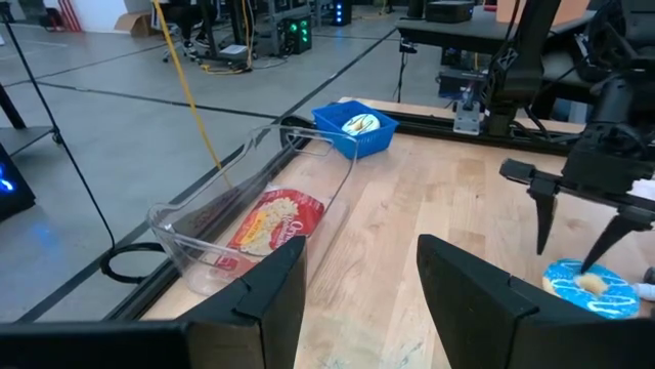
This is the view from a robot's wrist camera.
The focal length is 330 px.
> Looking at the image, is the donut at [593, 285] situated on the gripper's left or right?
right
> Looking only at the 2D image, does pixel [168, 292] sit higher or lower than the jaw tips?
lower
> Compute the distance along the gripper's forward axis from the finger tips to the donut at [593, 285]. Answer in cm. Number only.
19.4
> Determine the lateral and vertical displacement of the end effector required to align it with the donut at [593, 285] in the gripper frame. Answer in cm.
26.6 to the right, then 15.9 down
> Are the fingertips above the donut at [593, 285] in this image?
yes
